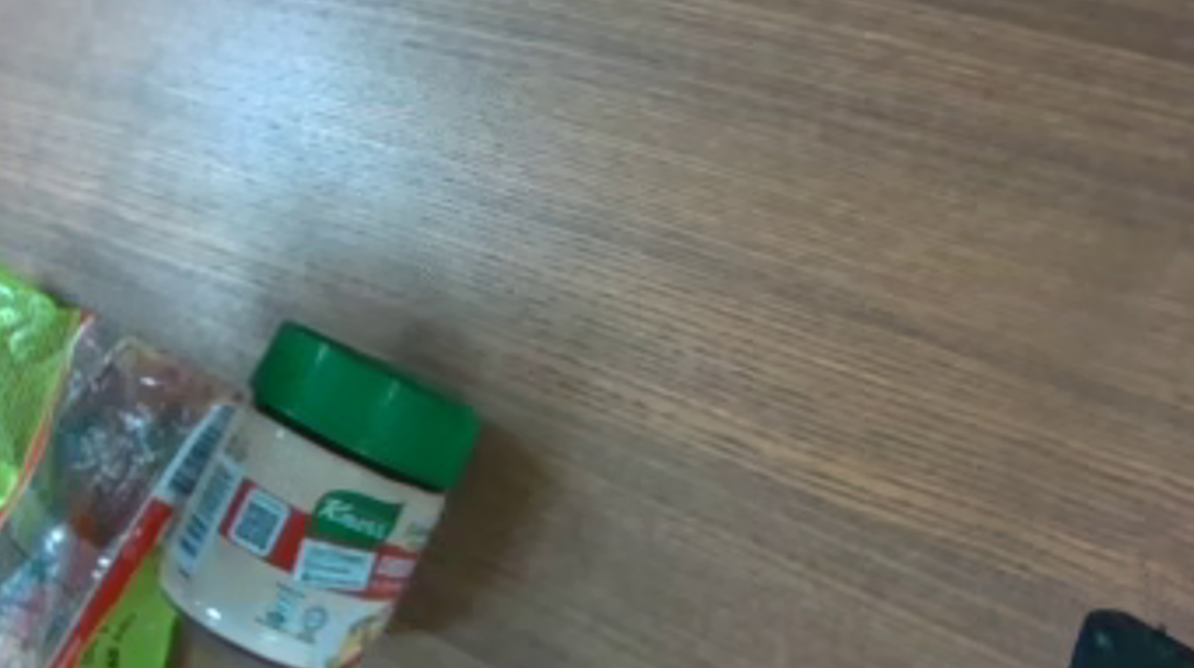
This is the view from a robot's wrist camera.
Compute the depth of the green lid seen at 330,389 in camera coordinates. Tell me briefly. -> 30.3 cm.
From this photo, how wide is the green lid seen at 330,389? Tell me briefly. -> roughly 2.6 cm
The green lid seen at 330,389: how long? Answer in a sentence. -> I make the green lid seen at 330,389 about 6.2 cm.
